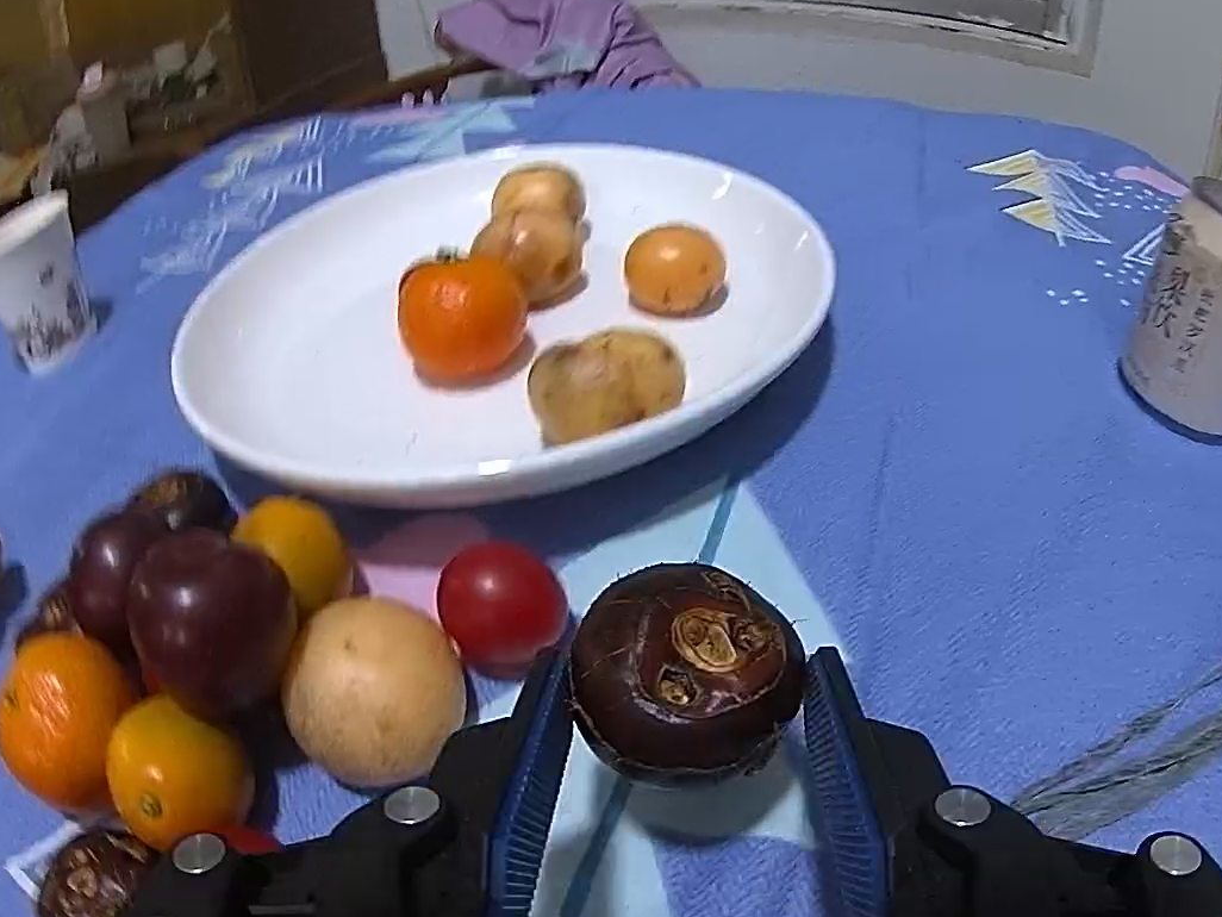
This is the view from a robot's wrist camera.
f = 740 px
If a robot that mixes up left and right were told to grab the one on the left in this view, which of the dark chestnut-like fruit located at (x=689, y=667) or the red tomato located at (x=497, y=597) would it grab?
the dark chestnut-like fruit
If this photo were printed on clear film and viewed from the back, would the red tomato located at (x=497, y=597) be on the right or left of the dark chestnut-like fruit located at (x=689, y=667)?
right
